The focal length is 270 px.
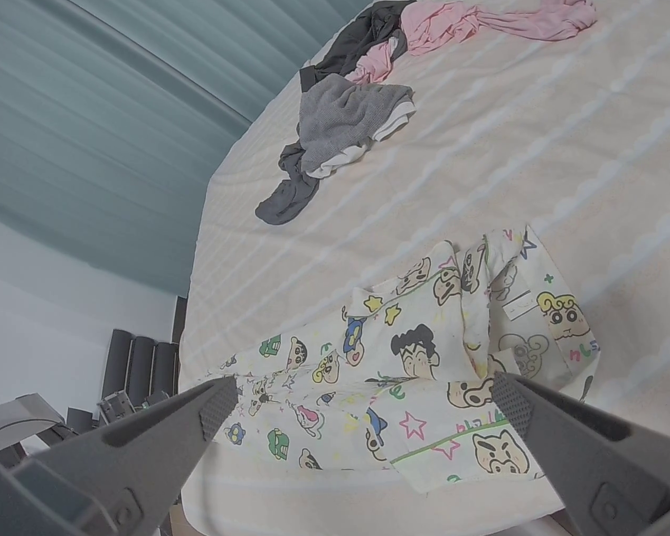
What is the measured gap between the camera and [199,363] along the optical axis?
25.48 inches

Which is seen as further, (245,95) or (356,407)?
(245,95)

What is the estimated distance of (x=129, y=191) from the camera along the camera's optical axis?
1.530 m

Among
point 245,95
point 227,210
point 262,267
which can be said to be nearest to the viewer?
point 262,267

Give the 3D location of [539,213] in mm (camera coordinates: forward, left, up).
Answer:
(215, -194, 49)

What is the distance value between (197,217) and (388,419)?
199.1cm

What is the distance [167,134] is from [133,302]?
135.7 cm

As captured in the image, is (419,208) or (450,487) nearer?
(450,487)

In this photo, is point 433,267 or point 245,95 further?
point 245,95

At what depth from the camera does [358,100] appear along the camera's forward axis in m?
0.418

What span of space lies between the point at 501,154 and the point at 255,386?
18.06 inches

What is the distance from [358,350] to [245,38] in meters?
1.529

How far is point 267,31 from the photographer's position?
1.064 m

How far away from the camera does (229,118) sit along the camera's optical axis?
53.78 inches

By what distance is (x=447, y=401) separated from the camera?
192mm

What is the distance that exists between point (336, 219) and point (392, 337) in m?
0.242

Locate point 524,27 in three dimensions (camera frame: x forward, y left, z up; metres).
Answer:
(0.265, -0.287, 0.368)

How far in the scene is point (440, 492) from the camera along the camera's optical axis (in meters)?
0.197

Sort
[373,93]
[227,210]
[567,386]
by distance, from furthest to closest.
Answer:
[227,210] → [373,93] → [567,386]

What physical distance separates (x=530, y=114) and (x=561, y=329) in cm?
24.7

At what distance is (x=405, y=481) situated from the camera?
0.730 feet

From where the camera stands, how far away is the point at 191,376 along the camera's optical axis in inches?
25.83

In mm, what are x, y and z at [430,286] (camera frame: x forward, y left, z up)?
(241, -87, -18)
